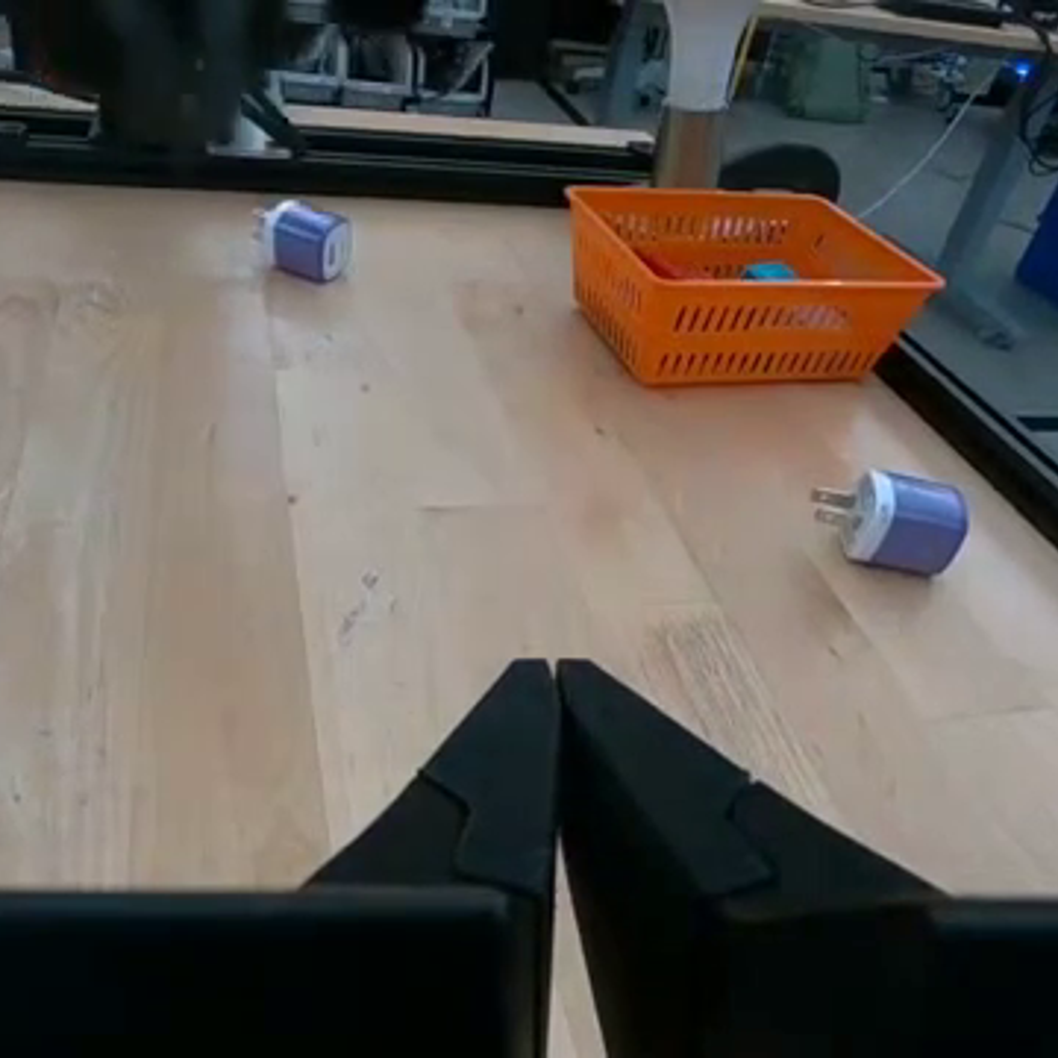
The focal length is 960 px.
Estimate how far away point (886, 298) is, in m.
0.432
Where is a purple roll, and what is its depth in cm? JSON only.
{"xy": [894, 521], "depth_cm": 33.7}
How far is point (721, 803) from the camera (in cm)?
7.0
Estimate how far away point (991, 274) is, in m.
2.968
